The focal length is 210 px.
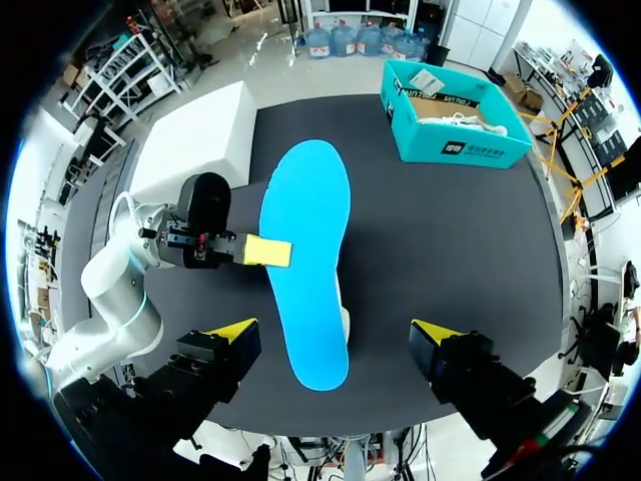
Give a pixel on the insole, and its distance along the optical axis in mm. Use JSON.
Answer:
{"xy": [307, 261], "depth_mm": 173}

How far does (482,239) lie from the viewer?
452 mm

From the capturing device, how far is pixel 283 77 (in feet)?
5.396

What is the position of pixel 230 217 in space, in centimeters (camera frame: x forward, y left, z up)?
(49.0, 26.8, 7.4)

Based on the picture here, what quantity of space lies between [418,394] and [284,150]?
28.15 inches

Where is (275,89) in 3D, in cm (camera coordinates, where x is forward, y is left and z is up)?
(160.6, 59.2, 156.0)

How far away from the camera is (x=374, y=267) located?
453 mm

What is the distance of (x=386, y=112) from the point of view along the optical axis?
53.5 centimetres

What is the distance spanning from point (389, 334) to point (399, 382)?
127 mm

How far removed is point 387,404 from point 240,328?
480 mm

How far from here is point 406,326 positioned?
0.424m

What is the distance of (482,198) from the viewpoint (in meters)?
0.475

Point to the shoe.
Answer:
(345, 323)

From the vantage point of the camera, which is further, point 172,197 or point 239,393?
point 172,197

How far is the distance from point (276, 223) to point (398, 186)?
393 mm

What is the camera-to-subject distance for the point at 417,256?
0.453 m

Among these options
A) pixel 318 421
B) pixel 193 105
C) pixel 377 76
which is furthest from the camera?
pixel 377 76

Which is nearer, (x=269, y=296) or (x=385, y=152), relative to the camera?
(x=269, y=296)

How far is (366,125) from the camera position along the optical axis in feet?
1.737
